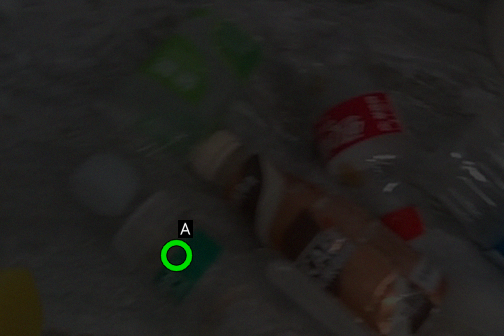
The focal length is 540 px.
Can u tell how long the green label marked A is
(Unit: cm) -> 3.4 cm
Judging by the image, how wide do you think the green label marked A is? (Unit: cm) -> 1.8 cm
